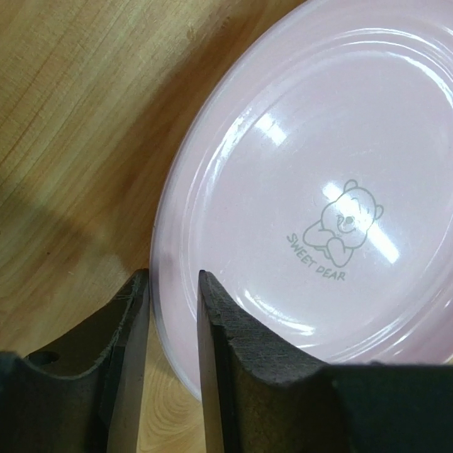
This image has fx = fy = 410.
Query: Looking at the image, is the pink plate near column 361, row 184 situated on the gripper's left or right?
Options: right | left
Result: right
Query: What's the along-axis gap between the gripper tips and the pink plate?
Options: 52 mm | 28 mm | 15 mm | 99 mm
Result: 52 mm
